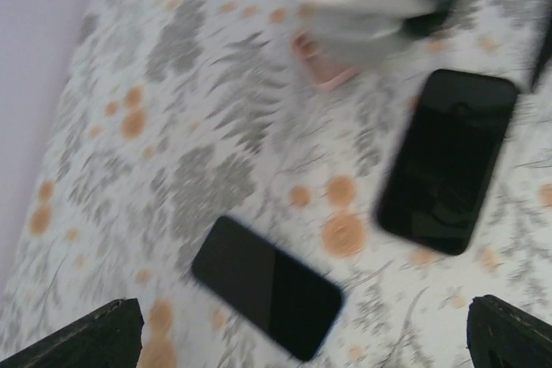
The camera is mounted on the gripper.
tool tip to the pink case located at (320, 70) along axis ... 0.304 meters
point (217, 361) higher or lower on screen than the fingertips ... lower
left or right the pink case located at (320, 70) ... right
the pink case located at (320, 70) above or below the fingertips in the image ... above
